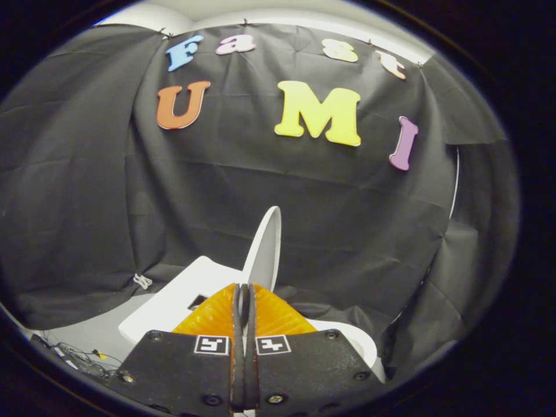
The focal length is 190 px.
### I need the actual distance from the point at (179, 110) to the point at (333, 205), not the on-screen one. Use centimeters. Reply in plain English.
Roughly 100.1 centimeters in a straight line.

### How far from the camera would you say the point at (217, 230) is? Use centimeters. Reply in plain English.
I'd say 101.2 centimeters.

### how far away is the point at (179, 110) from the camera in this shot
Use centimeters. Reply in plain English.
Around 78.1 centimeters.

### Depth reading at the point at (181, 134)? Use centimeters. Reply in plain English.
84.4 centimeters from the camera.

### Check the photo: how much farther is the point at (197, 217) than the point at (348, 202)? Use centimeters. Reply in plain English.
About 14.0 centimeters.

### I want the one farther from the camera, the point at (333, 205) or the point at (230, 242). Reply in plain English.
The point at (230, 242) is the farther one.

